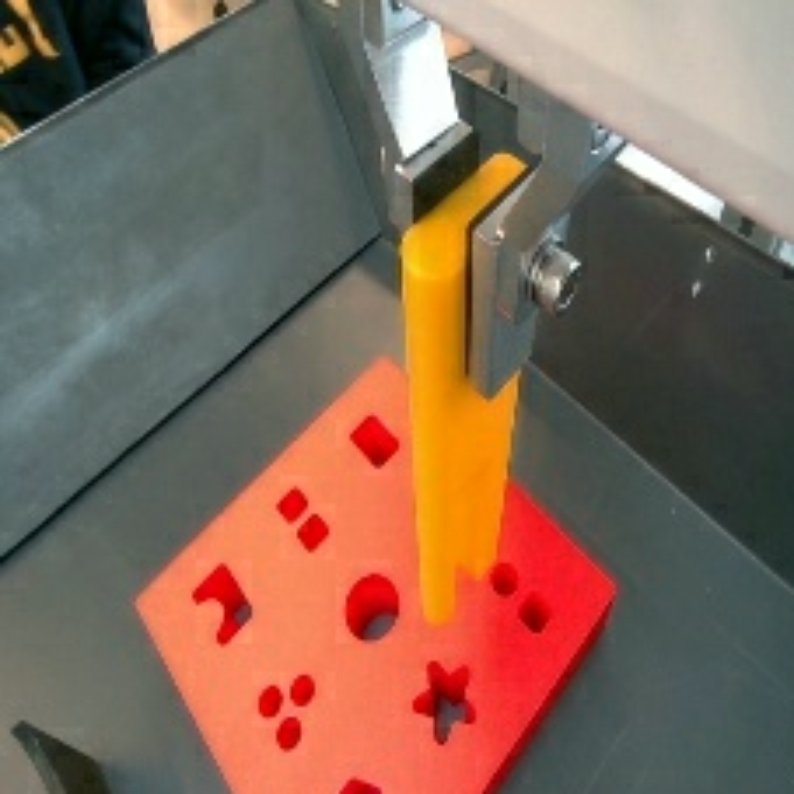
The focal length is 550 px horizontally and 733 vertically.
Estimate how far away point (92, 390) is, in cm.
46.4
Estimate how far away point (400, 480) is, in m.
0.395
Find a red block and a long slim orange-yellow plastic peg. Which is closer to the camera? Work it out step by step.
Red block: pixel (295, 631), depth ≈ 34.9 cm
Long slim orange-yellow plastic peg: pixel (463, 438), depth ≈ 16.7 cm
Compare the depths: 16.7 < 34.9
Closer: long slim orange-yellow plastic peg
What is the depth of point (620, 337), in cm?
42.4
